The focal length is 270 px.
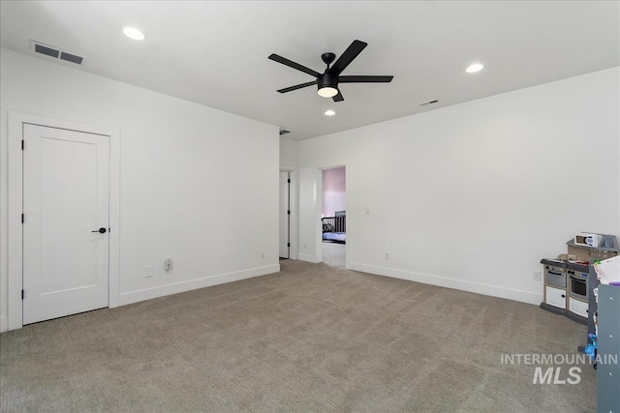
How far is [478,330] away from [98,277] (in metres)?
4.41

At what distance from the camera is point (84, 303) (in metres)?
3.23

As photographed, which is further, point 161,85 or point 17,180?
point 161,85

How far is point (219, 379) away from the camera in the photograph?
201 cm

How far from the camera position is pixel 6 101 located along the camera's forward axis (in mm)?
2750

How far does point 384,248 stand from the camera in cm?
505

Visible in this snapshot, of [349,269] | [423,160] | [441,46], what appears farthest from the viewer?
[349,269]

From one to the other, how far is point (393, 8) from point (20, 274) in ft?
14.4

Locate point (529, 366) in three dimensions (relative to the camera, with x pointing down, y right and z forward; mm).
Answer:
(1296, 1779, 2182)

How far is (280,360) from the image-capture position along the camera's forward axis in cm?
226

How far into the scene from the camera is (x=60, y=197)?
10.1 ft

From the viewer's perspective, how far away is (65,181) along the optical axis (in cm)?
310

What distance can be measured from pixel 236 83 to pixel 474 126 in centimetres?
346

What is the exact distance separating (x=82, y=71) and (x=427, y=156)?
4.89 m

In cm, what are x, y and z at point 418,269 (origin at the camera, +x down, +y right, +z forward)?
(108, 186, 459)

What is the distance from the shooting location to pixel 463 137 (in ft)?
13.5

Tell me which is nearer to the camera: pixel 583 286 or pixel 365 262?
pixel 583 286

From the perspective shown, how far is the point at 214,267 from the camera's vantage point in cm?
440

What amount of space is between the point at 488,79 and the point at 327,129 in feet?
9.41

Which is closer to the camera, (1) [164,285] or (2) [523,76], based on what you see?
(2) [523,76]

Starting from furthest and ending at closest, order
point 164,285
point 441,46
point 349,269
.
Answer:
point 349,269 > point 164,285 > point 441,46

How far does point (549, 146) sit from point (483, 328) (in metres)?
2.46

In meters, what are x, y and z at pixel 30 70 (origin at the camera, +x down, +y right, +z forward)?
(-1.46, -2.98, 2.87)
